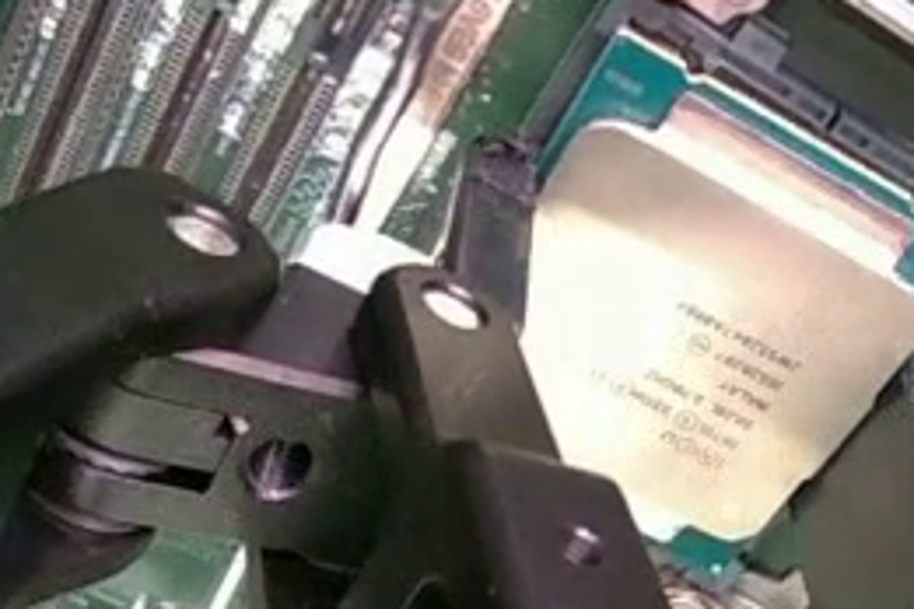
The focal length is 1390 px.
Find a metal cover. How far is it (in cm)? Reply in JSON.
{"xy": [723, 316], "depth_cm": 14.7}
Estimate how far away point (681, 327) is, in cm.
14.8
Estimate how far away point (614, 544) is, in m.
0.088
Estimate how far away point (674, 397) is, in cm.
15.4
